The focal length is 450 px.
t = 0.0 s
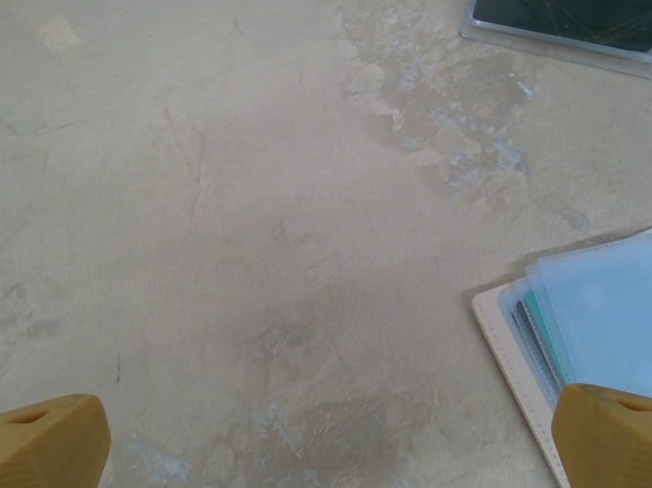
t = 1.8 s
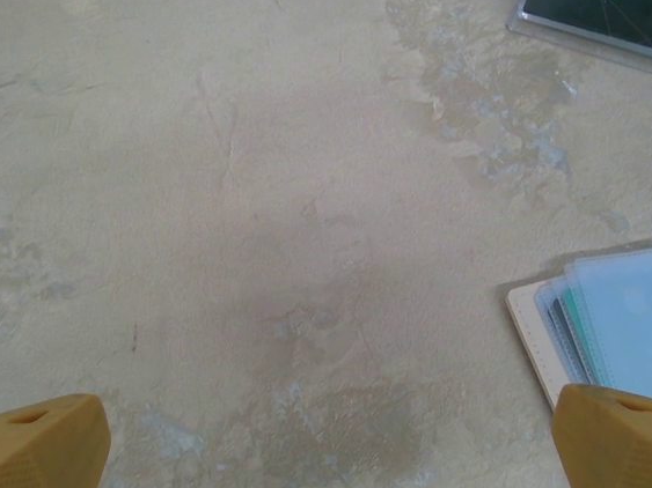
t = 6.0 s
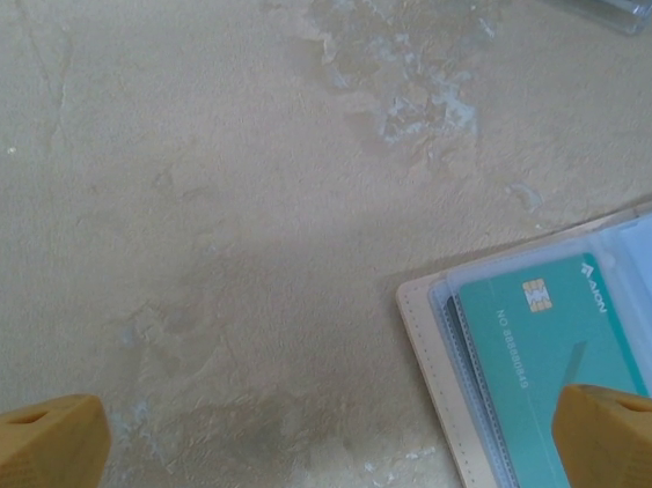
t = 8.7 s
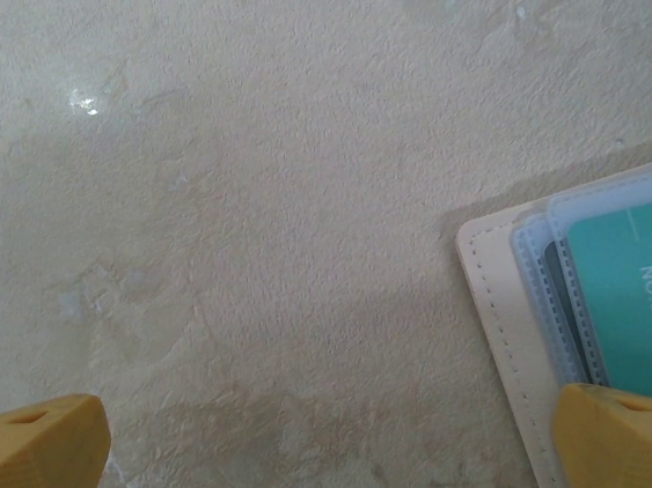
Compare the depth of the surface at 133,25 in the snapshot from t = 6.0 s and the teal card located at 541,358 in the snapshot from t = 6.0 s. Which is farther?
The surface at 133,25 in the snapshot from t = 6.0 s.

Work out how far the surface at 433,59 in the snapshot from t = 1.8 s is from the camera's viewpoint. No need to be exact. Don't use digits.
Twenty-six centimetres.

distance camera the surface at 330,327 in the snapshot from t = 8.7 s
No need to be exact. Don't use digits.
Eleven centimetres.

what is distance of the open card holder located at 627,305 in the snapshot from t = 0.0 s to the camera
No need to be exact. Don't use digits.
Twenty centimetres.

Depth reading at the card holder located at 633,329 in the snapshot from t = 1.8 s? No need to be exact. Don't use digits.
Nineteen centimetres.

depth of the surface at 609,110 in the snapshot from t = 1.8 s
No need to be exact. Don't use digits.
Twenty-three centimetres.

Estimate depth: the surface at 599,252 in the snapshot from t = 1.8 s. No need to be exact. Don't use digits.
Twenty-one centimetres.

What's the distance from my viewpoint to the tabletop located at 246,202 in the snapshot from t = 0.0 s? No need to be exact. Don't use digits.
Twenty-five centimetres.

